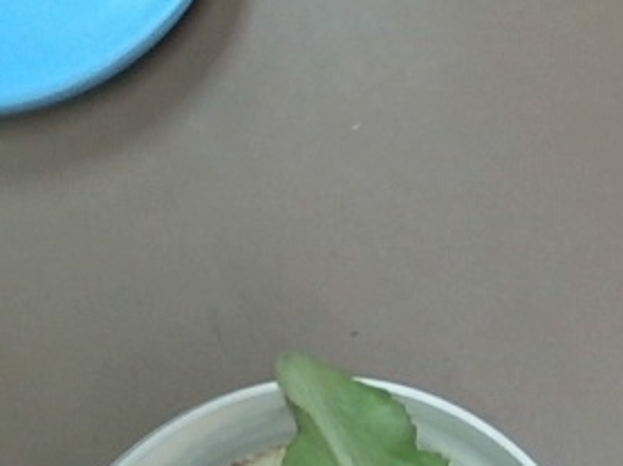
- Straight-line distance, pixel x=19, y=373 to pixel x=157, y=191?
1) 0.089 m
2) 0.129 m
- 1) 0.089 m
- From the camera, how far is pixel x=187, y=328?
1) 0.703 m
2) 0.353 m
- 2) 0.353 m
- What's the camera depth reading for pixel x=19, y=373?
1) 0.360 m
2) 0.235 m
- 1) 0.360 m
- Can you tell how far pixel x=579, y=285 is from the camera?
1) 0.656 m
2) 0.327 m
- 2) 0.327 m
